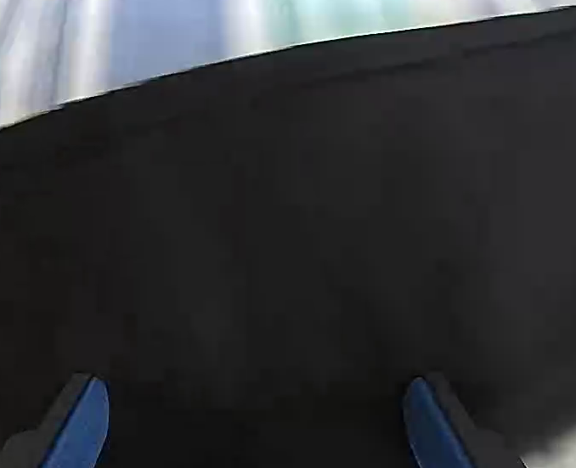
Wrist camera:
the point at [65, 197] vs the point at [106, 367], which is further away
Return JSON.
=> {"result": "point at [65, 197]"}
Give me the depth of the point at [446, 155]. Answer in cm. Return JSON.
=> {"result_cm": 14.5}
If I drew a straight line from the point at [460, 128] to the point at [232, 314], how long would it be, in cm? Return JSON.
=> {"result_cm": 8.6}
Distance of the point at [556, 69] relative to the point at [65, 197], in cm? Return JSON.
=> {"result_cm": 16.6}
